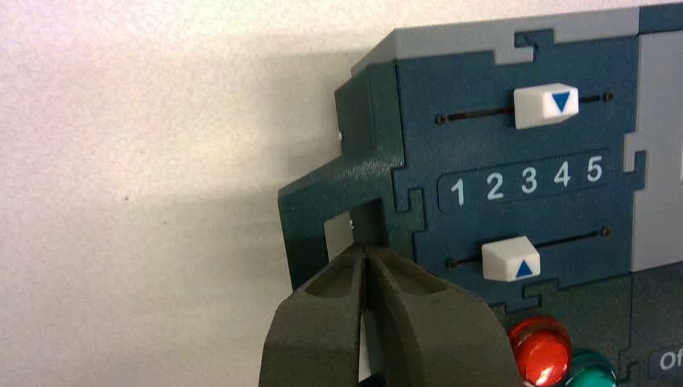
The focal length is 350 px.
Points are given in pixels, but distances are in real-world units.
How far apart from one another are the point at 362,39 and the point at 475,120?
4.06 inches

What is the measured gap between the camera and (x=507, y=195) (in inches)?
5.41

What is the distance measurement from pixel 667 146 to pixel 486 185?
0.08 meters

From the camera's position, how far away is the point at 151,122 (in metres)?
0.19

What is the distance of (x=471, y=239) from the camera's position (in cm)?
13.8

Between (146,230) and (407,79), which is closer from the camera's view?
(407,79)

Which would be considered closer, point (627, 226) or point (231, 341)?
point (627, 226)

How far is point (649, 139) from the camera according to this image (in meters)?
0.14

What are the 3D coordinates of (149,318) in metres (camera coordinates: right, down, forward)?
(-0.115, 0.075, 0.209)

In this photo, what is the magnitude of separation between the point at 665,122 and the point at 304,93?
0.556ft

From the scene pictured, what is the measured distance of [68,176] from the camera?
190 mm

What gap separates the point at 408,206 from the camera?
132mm

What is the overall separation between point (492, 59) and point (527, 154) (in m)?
0.04

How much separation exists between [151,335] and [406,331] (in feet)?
0.63

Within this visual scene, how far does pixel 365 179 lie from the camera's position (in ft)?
0.42

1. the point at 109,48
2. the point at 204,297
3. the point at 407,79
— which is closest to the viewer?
the point at 407,79

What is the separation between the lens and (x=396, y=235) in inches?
5.23

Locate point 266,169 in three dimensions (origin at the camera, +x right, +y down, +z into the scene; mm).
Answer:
(-44, -15, 206)

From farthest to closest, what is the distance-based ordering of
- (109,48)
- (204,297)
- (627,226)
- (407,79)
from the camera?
(204,297) > (109,48) > (627,226) > (407,79)

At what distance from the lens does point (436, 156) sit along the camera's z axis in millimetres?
130

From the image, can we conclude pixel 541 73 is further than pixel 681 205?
No

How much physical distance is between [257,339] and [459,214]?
15.7 cm

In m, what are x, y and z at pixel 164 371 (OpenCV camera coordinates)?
(-0.110, 0.111, 0.216)
